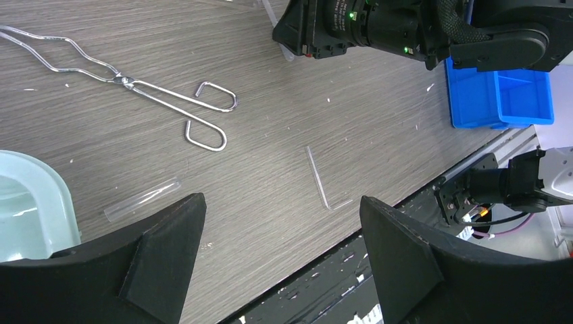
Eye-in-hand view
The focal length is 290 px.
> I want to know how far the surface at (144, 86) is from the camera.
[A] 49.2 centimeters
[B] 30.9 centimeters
[B]
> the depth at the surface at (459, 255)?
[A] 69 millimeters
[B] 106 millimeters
[A]
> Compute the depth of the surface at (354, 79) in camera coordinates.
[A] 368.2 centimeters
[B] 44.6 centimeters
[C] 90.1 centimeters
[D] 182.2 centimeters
[B]
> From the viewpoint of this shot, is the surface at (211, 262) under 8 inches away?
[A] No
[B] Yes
[A]
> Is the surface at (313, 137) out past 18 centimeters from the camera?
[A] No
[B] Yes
[B]
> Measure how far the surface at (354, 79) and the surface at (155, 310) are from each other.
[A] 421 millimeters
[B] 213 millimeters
[A]
